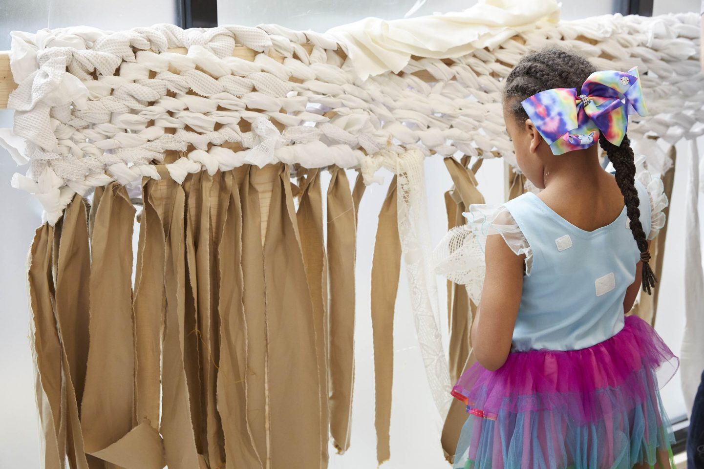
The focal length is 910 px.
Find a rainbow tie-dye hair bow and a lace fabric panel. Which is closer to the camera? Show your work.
Rainbow tie-dye hair bow: pixel (587, 111), depth ~ 125.4 cm
Lace fabric panel: pixel (421, 272), depth ~ 149.2 cm
Compare the depths: 125.4 < 149.2
Closer to the camera: rainbow tie-dye hair bow
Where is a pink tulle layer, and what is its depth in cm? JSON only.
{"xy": [572, 377], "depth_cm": 135.7}
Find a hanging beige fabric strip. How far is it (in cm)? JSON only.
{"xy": [289, 337], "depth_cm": 142.6}
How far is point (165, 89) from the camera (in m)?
1.301
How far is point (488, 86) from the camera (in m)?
1.524
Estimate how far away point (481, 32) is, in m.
1.488
